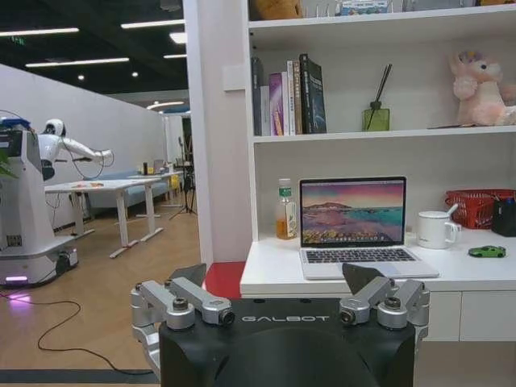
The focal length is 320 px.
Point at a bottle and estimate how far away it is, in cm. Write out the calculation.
Location: (285, 209)
Endpoints: (286, 178), (286, 239)
Size in pixels = 239 - 178 = 61 px
Real size ≈ 20.0 cm
Distance from the camera = focal length * real size / size in pixels = 320 * 20.0 / 61 = 104.9 cm
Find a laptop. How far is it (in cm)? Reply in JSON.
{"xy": [351, 217], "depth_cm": 90.5}
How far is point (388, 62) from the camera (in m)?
1.16
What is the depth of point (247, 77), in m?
0.97
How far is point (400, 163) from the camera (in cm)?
121.5
